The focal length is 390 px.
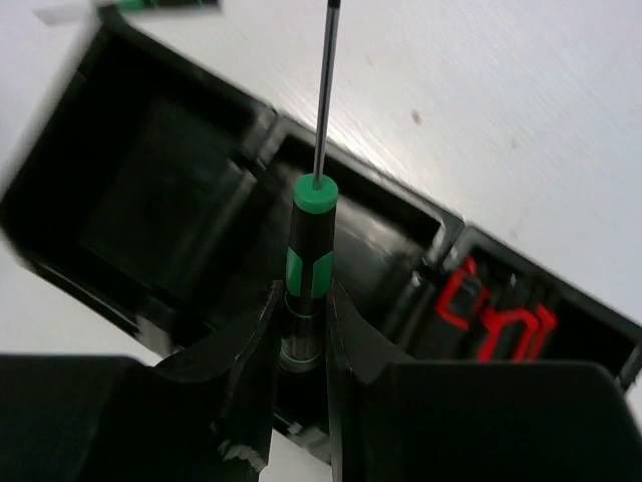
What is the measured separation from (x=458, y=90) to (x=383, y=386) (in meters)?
0.299

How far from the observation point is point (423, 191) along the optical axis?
29.0cm

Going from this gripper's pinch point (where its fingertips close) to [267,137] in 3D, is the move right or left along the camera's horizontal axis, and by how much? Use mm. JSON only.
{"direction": "left", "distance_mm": 24}

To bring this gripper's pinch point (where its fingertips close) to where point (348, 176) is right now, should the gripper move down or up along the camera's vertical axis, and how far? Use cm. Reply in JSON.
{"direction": "up", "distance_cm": 5.8}

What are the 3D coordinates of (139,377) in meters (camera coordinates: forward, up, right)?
(0.035, -0.012, -0.017)

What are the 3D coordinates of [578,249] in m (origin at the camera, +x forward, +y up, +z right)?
(0.282, -0.002, 0.186)

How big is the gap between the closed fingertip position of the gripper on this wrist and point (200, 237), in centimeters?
9.8

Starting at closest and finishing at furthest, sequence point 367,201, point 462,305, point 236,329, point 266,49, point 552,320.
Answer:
1. point 236,329
2. point 462,305
3. point 552,320
4. point 367,201
5. point 266,49

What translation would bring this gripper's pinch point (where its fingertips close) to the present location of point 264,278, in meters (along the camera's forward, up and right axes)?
(0.148, -0.007, -0.037)

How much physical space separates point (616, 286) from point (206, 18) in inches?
14.40

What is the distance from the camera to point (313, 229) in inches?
4.03

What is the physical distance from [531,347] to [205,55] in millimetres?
299

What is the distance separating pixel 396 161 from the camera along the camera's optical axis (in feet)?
0.955

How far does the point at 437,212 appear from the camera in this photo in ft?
0.699

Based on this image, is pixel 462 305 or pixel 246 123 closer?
pixel 462 305

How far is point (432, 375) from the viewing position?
3.3cm

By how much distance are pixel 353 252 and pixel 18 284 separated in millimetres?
270

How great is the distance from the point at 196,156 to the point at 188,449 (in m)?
0.281

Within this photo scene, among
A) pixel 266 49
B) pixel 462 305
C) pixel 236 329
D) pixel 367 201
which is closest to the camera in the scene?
pixel 236 329

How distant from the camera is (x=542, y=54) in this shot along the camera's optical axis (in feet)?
0.928

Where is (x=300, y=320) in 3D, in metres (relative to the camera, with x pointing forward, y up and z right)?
(0.125, -0.023, -0.007)

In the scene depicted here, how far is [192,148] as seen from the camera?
0.301m

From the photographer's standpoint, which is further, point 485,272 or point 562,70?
point 562,70

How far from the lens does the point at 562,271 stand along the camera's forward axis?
0.929 feet

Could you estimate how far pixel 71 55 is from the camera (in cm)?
30.8

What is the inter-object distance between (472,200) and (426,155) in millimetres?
47

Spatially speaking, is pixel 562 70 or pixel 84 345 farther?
pixel 84 345
